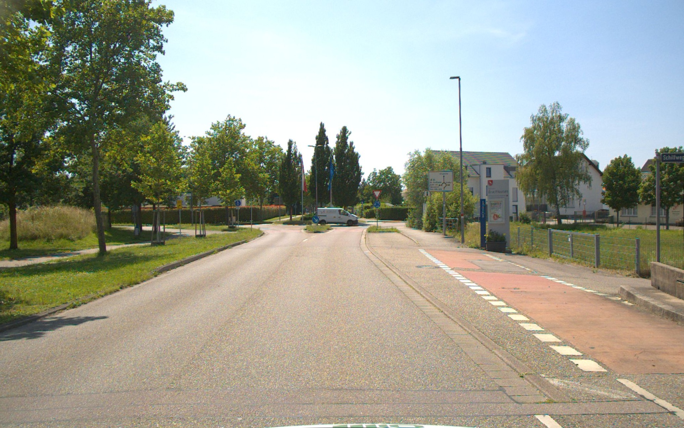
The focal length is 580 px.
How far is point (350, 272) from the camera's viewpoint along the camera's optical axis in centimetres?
1523

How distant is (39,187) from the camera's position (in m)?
30.4

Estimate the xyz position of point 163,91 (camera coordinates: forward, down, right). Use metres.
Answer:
(27.26, -5.37, -8.74)

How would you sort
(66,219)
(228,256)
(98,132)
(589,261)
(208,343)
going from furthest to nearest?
1. (66,219)
2. (98,132)
3. (228,256)
4. (589,261)
5. (208,343)

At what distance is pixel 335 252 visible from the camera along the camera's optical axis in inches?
895

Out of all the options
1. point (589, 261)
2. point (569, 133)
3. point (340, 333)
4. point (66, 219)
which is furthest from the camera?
point (569, 133)

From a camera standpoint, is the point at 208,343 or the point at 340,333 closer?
the point at 208,343

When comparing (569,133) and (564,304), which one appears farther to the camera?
(569,133)

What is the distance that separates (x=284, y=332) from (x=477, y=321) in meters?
2.70

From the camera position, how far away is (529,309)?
9.29m

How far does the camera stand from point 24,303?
34.5ft

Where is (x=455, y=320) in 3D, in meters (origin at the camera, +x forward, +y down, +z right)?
(8.35, 1.51, 1.57)

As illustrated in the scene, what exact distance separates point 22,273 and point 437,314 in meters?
15.5

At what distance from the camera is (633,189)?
6467cm

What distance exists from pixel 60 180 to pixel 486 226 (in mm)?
24922

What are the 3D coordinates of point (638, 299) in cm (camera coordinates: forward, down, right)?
(1001, 147, 507)

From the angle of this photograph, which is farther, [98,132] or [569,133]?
[569,133]

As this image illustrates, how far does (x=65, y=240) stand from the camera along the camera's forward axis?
4065cm

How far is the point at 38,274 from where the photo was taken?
17310mm

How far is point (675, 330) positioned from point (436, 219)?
35.1 metres

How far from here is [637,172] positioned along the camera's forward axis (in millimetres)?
64991

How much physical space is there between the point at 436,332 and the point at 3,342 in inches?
220

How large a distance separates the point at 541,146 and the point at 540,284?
5716 cm
